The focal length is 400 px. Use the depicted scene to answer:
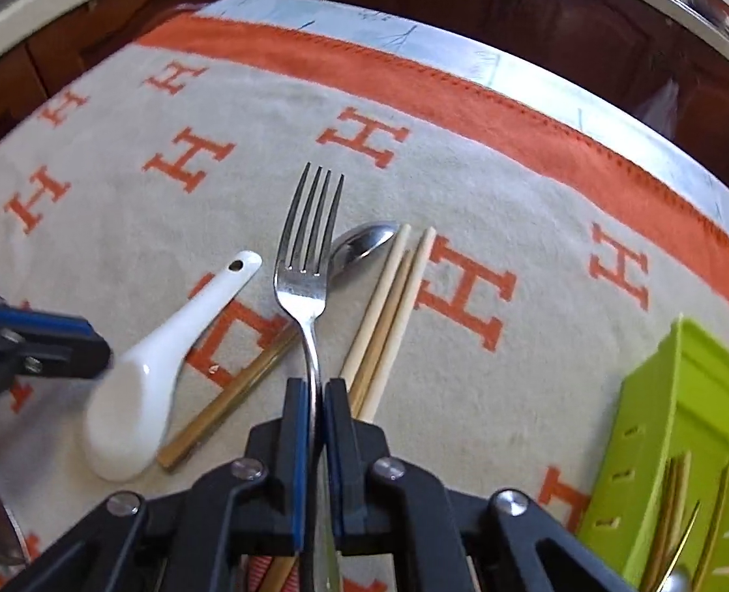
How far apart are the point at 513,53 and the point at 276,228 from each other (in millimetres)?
882

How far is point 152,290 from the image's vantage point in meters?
0.169

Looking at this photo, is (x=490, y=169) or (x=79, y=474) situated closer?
(x=79, y=474)

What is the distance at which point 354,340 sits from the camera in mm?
165

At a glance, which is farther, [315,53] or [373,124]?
[315,53]

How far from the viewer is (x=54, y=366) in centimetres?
11.0

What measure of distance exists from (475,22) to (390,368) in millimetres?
922

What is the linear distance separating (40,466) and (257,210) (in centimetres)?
16.7

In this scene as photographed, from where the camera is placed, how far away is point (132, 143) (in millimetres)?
219

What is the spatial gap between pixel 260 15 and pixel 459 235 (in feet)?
1.109

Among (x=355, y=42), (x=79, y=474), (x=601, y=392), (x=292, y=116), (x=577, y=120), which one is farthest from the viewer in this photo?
(x=355, y=42)

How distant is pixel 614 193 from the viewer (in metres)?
0.234

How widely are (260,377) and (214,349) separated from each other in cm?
2.4

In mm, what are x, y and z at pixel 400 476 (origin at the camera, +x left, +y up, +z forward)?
(-9, -38, 79)

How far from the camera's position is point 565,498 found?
13.9cm

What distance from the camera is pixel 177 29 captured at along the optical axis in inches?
12.35

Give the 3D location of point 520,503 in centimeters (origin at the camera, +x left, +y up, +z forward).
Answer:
(-3.3, -4.2, 7.0)

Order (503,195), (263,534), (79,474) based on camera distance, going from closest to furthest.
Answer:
(263,534) → (79,474) → (503,195)

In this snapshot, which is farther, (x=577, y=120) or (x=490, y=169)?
(x=577, y=120)

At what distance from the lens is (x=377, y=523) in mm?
71

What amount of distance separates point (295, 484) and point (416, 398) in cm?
8.9

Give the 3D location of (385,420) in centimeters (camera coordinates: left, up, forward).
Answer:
(-0.9, -4.9, 15.1)

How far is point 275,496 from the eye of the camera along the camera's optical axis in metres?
0.074
